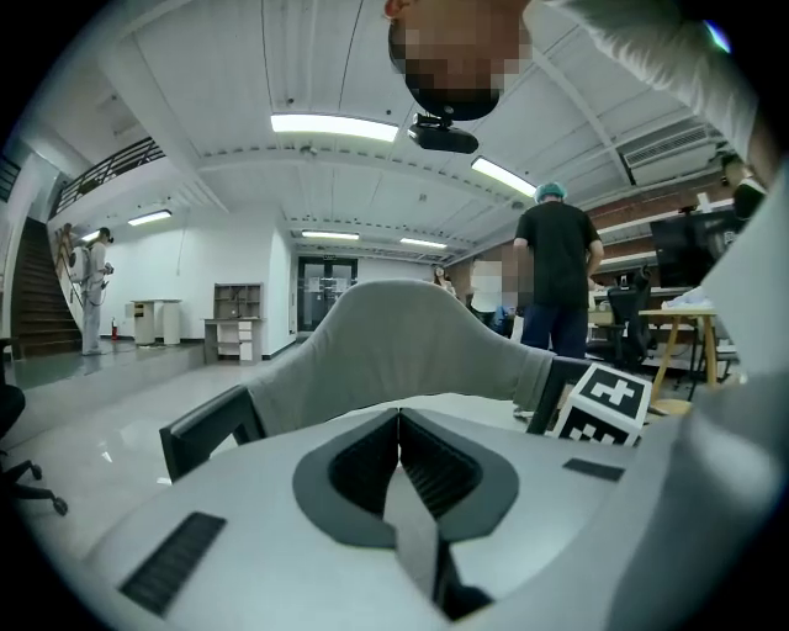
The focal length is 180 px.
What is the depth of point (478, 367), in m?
0.361
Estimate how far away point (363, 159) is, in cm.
196.0
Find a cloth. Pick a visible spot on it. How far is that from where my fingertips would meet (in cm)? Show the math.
Where the fingertips would meet: at (406, 401), depth ≈ 11.0 cm
Cloth: at (392, 340), depth ≈ 38.2 cm
Forward = object depth − fingertip depth = 38.2 − 11.0 = 27.2 cm
Right of the fingertips ≈ -1.0 cm
Down from the fingertips ≈ -0.3 cm
Distance = √(forward² + right² + down²) = √(27.2² + (-1.0)² + (-0.3)²) = 27.2 cm
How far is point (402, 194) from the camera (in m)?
2.890
